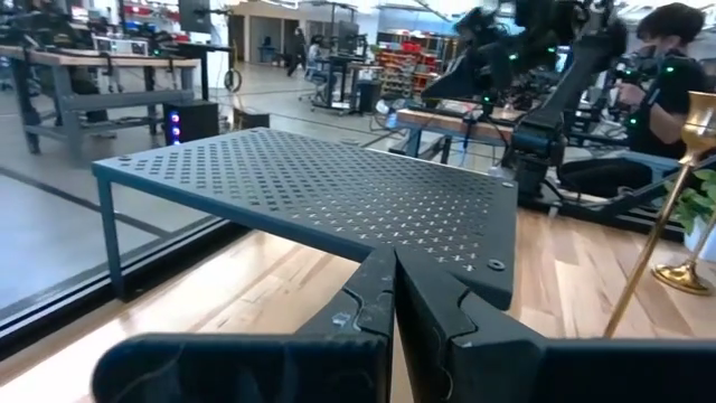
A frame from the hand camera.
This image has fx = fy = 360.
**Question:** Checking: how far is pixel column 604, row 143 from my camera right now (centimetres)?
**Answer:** Around 173.9cm.

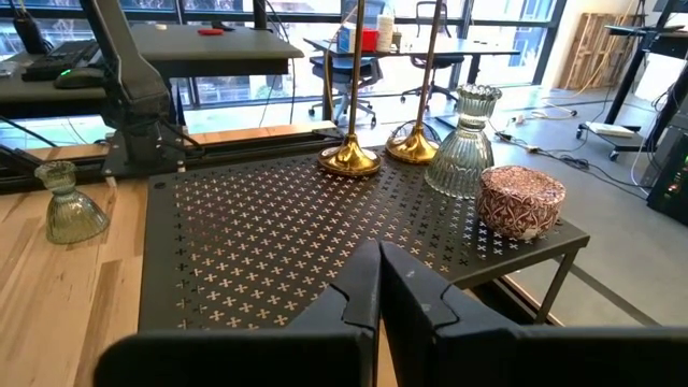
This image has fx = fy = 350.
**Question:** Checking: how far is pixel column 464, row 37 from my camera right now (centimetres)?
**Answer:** Around 398.6cm.

